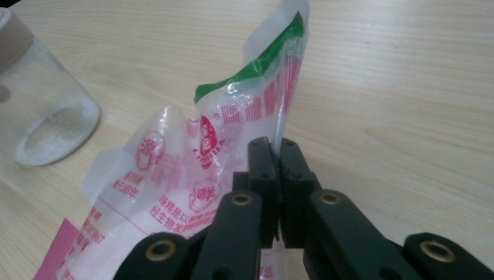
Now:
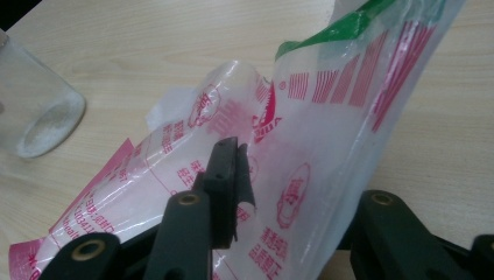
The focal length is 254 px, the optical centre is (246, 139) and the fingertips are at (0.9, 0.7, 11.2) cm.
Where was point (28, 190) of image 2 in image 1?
[17, 207]
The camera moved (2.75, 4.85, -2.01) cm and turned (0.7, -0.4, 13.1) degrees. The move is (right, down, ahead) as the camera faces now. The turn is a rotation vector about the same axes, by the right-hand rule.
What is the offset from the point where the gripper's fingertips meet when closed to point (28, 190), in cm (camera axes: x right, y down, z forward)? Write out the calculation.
Same point in image 1: (17, 207)
Lens distortion: small
Corrected for the turn = (17, 207) rotated by (-0.7, 0.4, -13.1) degrees = (41, 260)
Parallax in y = 260 − 190 = 70 px
Pixels from centre = 260 − 139 = 121 px
Depth = (focal length × move down − pixels from centre × move ahead) ÷ parallax = (254 × 4.85 − 121 × (-2.01)) ÷ 70 = (1231.9 − (-243.21)) ÷ 70 = 1475.11 ÷ 70 = 21.1 cm
Right of the camera ≈ -18.3 cm
Down from the camera ≈ 4.3 cm
From the fingertips = (right, down, depth) − fingertips = (-18.3, 4.3, 21.1) − (0.9, 0.7, 11.2) = (-19.2, 3.6, 9.9) cm
Between the fingers? no
